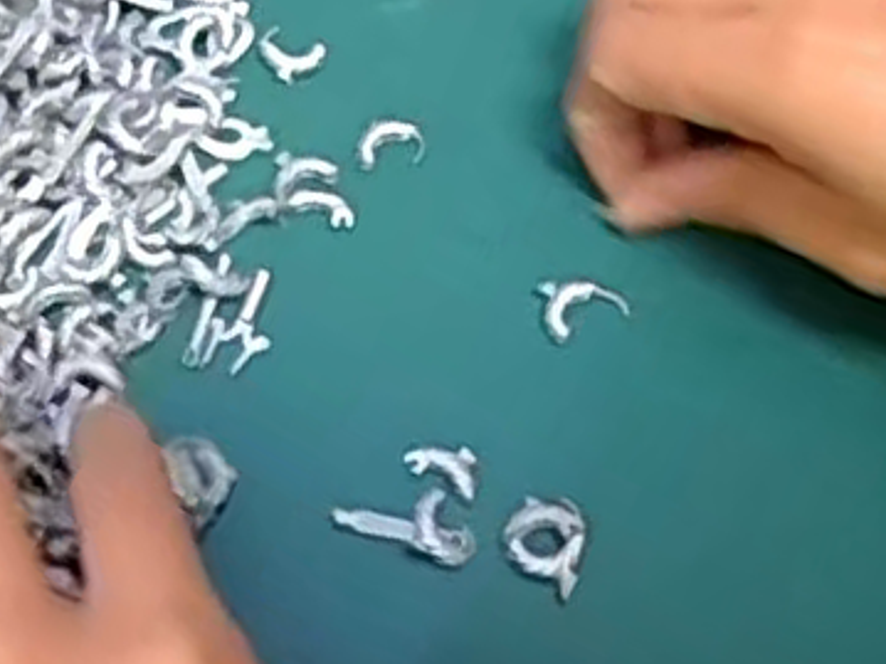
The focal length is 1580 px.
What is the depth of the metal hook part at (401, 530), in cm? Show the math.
Edges: (332, 510), (469, 560)
Physical span ≈ 2.7 cm
Span in pixels = √((469 − 332)² + (560 − 510)²) = 146 px
Distance from the camera = focal length × physical span ÷ span in pixels = 1580 × 2.7 ÷ 146 = 29.2 cm
